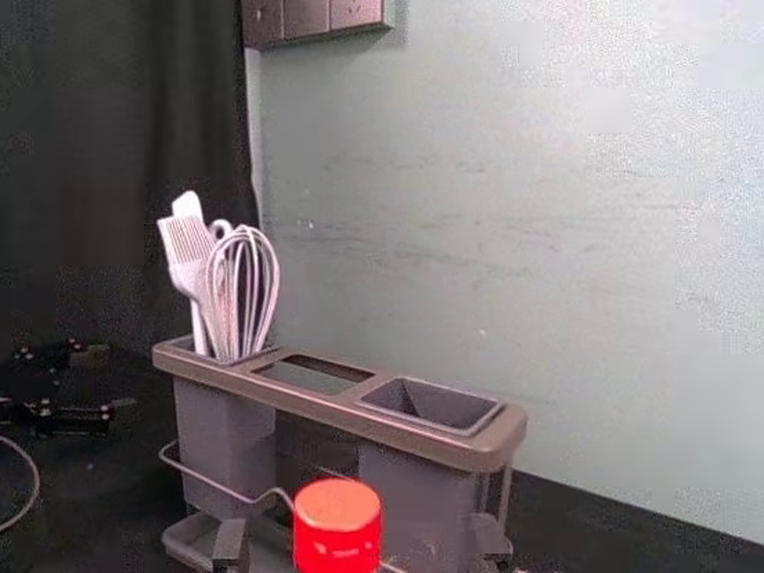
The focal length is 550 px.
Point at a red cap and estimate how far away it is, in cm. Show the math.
Pixel: (338, 512)
Endpoints: (294, 532), (381, 532)
Span in the image = 381 - 294 = 87 px
Real span: about 2.8 cm
Depth = focal length * real span / span in the image = 550 * 2.8 / 87 = 17.7 cm
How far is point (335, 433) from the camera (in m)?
0.587
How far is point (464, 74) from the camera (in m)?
0.734
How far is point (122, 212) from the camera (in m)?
0.862
